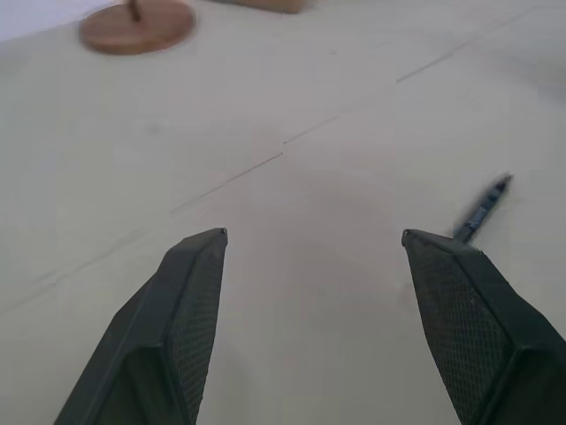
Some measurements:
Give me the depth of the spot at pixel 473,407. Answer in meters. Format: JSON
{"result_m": 0.066}
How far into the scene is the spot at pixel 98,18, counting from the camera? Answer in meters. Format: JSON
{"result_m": 0.439}
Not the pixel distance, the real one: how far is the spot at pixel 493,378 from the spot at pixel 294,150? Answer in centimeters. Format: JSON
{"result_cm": 22.5}
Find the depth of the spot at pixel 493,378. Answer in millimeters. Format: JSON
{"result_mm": 61}
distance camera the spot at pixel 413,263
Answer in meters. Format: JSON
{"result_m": 0.097}
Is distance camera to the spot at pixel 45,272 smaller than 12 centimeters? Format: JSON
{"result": false}
